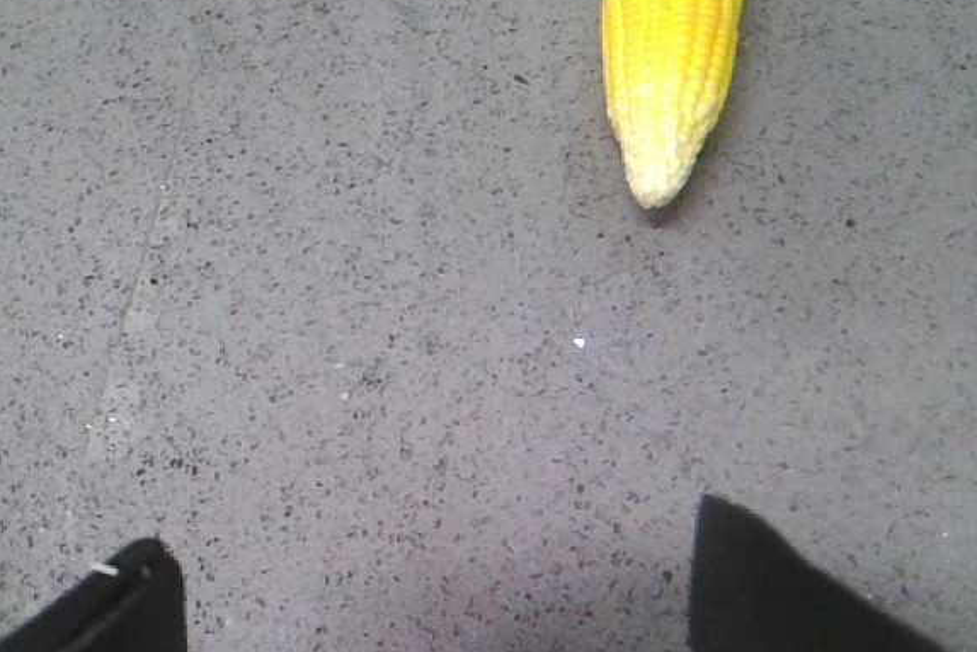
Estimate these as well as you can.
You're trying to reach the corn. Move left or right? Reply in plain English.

To line up with the corn, the gripper must shift right.

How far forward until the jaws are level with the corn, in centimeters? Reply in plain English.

The approach-axis offset between the TCP and the corn is 20.0 cm.

